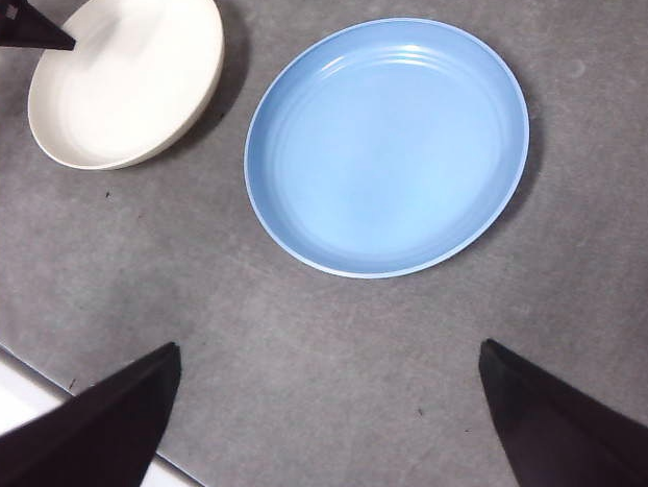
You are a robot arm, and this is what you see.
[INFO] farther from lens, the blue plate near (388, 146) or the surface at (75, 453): The blue plate near (388, 146)
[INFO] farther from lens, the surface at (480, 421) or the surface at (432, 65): The surface at (432, 65)
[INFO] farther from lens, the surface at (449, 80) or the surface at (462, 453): The surface at (449, 80)
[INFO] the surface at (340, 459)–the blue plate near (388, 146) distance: 21.9 cm
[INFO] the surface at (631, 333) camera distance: 27.5 cm
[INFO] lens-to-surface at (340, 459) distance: 30.0 cm
